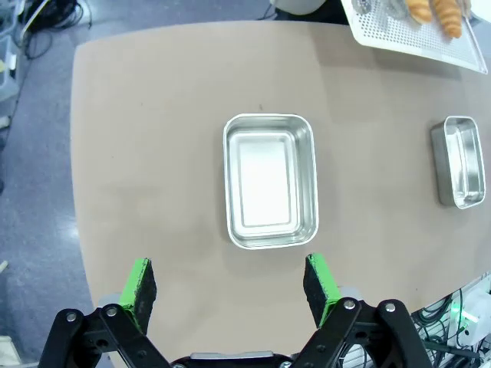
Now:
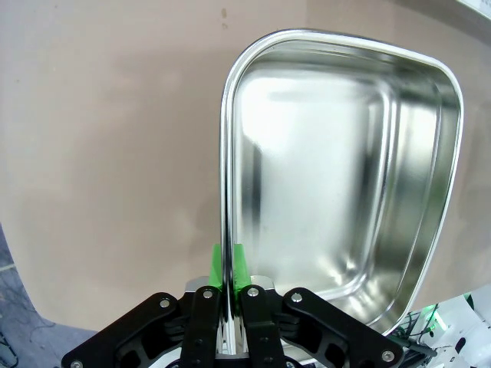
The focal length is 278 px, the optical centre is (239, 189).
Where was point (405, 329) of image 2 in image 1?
[441, 336]
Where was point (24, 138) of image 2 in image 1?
[120, 202]
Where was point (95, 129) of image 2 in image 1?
[184, 190]
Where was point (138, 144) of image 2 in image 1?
[217, 198]
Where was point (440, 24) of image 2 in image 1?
[390, 81]
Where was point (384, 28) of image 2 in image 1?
[355, 97]
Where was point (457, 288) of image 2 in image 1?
[469, 271]
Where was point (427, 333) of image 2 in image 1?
[462, 332]
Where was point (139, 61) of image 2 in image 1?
[212, 142]
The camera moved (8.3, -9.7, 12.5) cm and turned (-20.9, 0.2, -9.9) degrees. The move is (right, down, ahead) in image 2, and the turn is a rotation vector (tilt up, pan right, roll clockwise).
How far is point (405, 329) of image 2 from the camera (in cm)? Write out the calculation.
In image 1: (441, 336)
Lens distortion: too large to triangulate
Depth by eye ≈ 66.2 cm
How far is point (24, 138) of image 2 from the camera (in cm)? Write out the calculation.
In image 1: (120, 202)
Lens distortion: too large to triangulate
Depth by eye ≈ 26.0 cm
